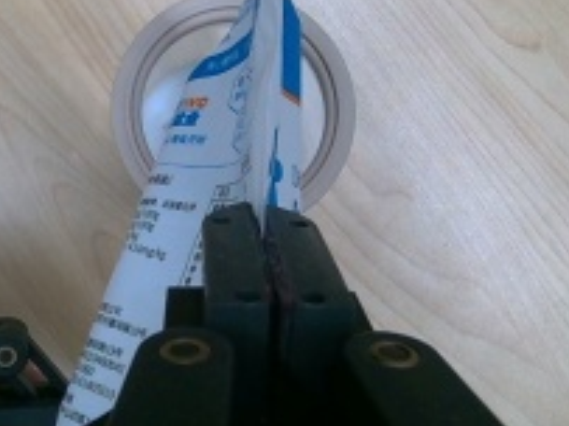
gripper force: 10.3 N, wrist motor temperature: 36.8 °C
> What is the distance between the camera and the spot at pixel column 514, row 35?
Around 314 millimeters.
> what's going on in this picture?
a black gripper is holding a white and blue printed packet over a round, pale, rimmed object on a light wood-grain surface.
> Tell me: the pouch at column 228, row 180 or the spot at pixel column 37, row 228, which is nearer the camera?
The pouch at column 228, row 180.
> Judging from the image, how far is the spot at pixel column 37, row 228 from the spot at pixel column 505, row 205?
Around 224 millimeters.
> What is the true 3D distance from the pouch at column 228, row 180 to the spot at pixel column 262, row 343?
Around 80 millimeters.
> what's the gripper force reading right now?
10.3 N
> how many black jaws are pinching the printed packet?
two
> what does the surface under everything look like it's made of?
light wood or wood laminate
